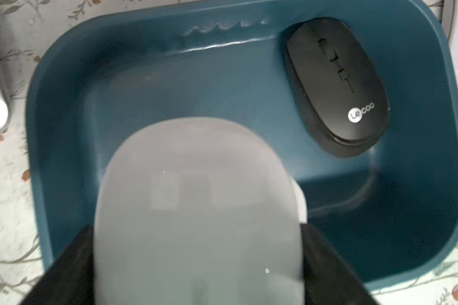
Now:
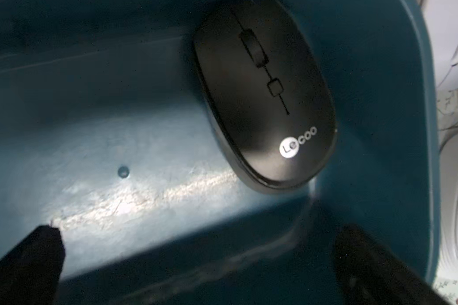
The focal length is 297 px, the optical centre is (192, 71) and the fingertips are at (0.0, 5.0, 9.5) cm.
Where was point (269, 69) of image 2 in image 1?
[339, 63]
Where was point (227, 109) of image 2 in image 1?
[310, 87]
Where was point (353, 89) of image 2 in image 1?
[400, 78]
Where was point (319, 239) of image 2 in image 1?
[378, 201]
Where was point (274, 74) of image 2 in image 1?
[342, 66]
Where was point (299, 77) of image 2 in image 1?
[360, 69]
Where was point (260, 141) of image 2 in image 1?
[333, 109]
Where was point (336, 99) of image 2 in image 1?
[387, 88]
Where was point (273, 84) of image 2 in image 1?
[342, 72]
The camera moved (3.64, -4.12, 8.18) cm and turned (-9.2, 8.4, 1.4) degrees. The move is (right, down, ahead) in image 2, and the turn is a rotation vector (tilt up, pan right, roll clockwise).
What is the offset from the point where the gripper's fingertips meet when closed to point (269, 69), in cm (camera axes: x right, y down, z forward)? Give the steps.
Same point in image 1: (339, 63)
Lens distortion: small
With the camera's turn undone = (339, 63) rotated by (9.2, -8.4, -1.4) degrees = (289, 14)
Shift in y = 14 − 69 = -55 px
Pixels from centre = 14 − 71 = -57 px
Depth = (focal length × move down − pixels from centre × move ahead) / shift = (297 × (-4.12) − (-57) × 8.18) / (-55) = (-1223.64 − (-466.26)) / (-55) = -757.38 / (-55) = 13.8 cm
Right of the camera = (x − centre x) × depth / focal length = (269 − 192) × 13.8 / 297 = 3.6 cm
Down from the camera = (y − centre y) × depth / focal length = (69 − 71) × 13.8 / 297 = -0.1 cm
From the fingertips = (right, down, depth) − fingertips = (3.6, -0.1, 13.8) − (0.0, 5.0, 9.5) = (3.6, -5.1, 4.3) cm
Between the fingers? no
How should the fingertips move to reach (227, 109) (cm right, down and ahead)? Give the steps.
Same point in image 1: (310, 87)
Lens distortion: small
With the camera's turn undone = (310, 87) rotated by (9.2, -8.4, -1.4) degrees = (262, 37)
Shift in y = 37 − 109 = -72 px
Pixels from centre = 37 − 71 = -34 px
Depth = (focal length × move down − pixels from centre × move ahead) / shift = (297 × (-4.12) − (-34) × 8.18) / (-72) = (-1223.64 − (-278.12)) / (-72) = -945.52 / (-72) = 13.1 cm
Right of the camera = (x − centre x) × depth / focal length = (227 − 192) × 13.1 / 297 = 1.5 cm
Down from the camera = (y − centre y) × depth / focal length = (109 − 71) × 13.1 / 297 = 1.7 cm
From the fingertips = (right, down, depth) − fingertips = (1.5, 1.7, 13.1) − (0.0, 5.0, 9.5) = (1.5, -3.3, 3.6) cm
Between the fingers? no
